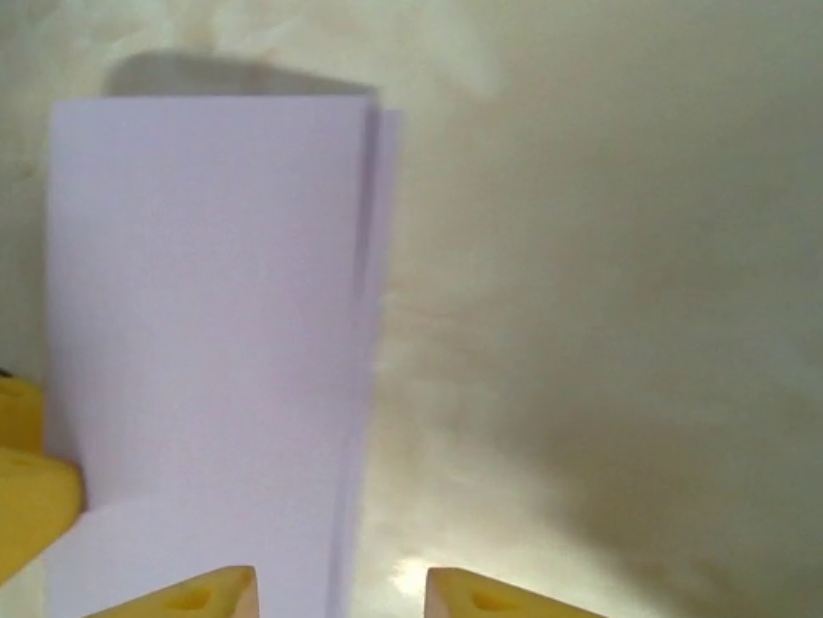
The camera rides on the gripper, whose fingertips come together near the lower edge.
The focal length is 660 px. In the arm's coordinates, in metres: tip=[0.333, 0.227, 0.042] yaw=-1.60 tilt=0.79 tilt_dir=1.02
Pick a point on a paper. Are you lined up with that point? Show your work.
Paper: pixel (216, 224)
Spot straight below the gripper: (457, 538)
Gap right in the picture ≈ -0.061 m
Gap up in the picture ≈ 0.058 m
Picture right, in the arm's axes = (cos(yaw), sin(yaw)) = (cos(-1.60), sin(-1.60)) = (-0.029, -1.000)
Picture up, in the arm's axes = (-sin(yaw), cos(yaw)) = (1.000, -0.029)
Move = gap right × picture right + gap up × picture up = -0.061 × (-0.029, -1.000) + 0.058 × (1.000, -0.029) = (0.060, 0.059) m
Target = tip + move = (0.333, 0.227) + (0.060, 0.059) = (0.393, 0.286) m
Distance to move = √(0.060² + 0.059²) = 0.084 m
Lined up (within 0.02 m)? 0.084 ≥ 0.02, so no
